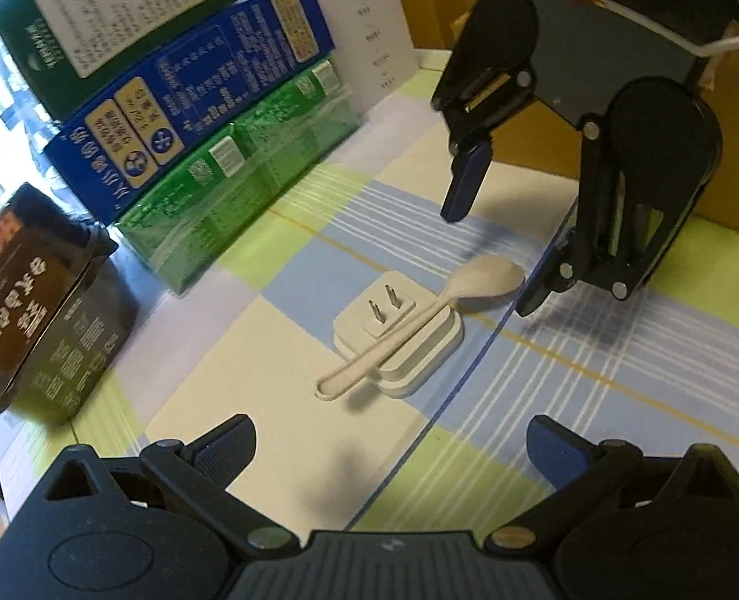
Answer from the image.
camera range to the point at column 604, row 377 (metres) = 0.203
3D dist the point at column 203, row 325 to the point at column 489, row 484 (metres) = 0.247
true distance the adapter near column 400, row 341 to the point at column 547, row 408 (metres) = 0.088
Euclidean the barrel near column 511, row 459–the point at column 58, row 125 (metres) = not in the image
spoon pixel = column 485, row 280
